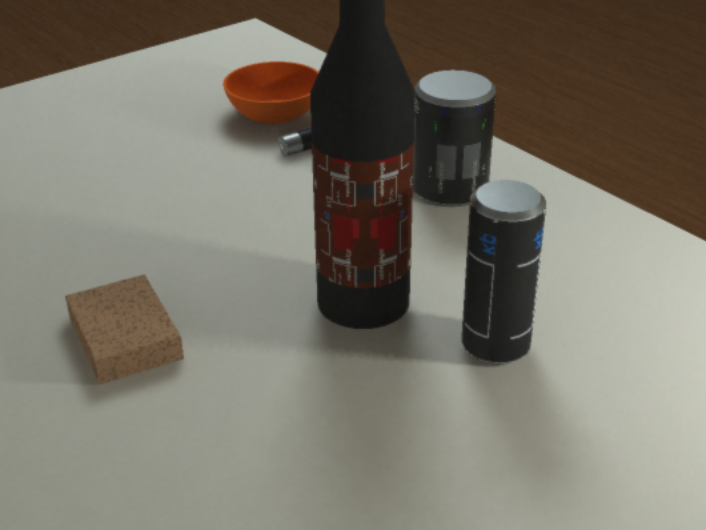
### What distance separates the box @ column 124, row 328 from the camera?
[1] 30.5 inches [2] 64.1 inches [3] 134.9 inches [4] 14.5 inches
1

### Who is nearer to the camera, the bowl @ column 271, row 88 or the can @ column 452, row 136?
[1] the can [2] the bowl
1

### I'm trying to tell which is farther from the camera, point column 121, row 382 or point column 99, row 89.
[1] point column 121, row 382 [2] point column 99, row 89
2

